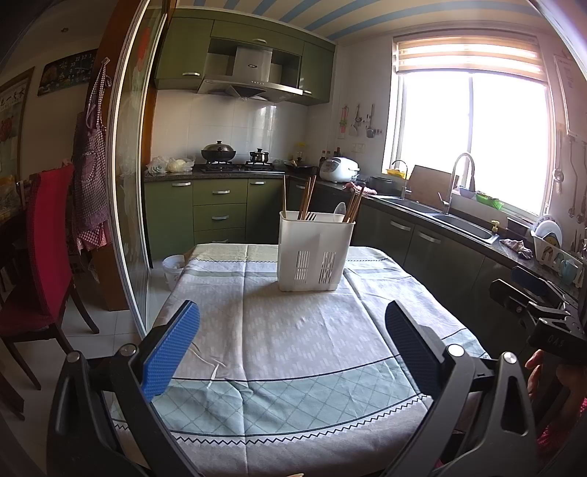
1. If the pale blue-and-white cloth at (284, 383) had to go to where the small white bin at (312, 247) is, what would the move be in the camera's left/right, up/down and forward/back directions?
Right by 5.0 centimetres, up by 17.7 centimetres, forward by 17.3 centimetres
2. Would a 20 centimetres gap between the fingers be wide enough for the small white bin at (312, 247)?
Yes
